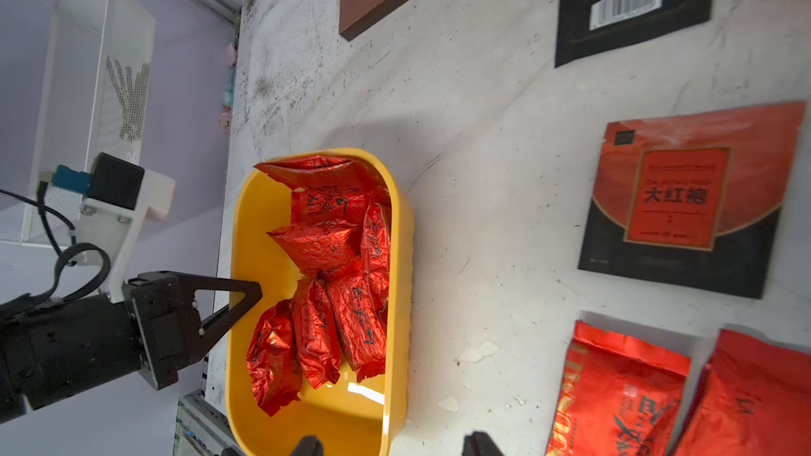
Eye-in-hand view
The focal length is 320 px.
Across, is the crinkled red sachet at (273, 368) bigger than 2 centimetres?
yes

